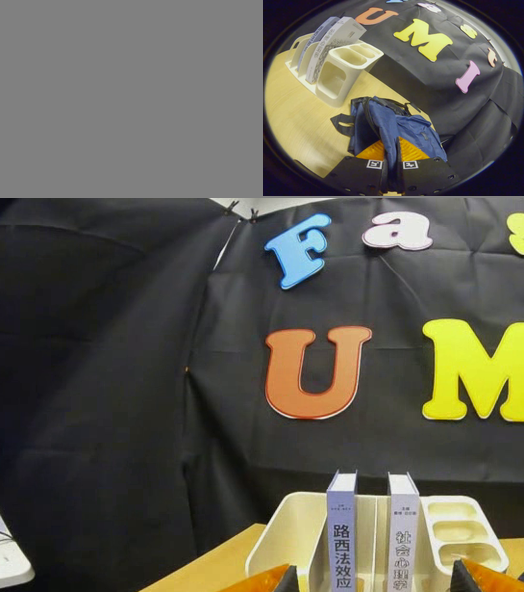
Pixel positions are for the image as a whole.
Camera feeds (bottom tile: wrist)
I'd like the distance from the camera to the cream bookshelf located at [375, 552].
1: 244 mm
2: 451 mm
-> 2: 451 mm
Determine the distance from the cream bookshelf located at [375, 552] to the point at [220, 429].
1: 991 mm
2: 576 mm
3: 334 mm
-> 2: 576 mm
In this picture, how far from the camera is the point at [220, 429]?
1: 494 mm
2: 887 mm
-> 2: 887 mm
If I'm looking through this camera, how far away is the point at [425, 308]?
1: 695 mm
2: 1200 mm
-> 1: 695 mm
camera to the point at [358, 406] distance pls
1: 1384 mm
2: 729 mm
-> 2: 729 mm
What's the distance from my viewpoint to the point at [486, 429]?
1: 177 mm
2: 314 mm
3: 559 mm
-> 3: 559 mm
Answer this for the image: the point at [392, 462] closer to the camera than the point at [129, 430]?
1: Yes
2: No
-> 1: Yes
